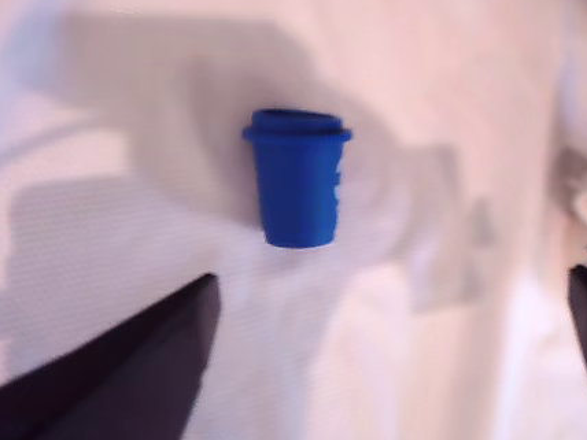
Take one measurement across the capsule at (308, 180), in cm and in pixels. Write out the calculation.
Real size ≈ 2.9 cm
Endpoints: (255, 172), (339, 186)
Size in pixels = sqrt((339 - 255)^2 + (186 - 172)^2) = 85 px
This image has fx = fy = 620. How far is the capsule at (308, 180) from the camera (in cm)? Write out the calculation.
Distance = focal length * real size / size in pixels = 620 * 2.9 / 85 = 21.2 cm
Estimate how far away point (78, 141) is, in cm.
19.1
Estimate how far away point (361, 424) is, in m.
0.23
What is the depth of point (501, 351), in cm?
26.2
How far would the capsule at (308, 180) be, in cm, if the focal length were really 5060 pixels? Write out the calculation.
Distance = focal length * real size / size in pixels = 5060 * 2.9 / 85 = 172.6 cm
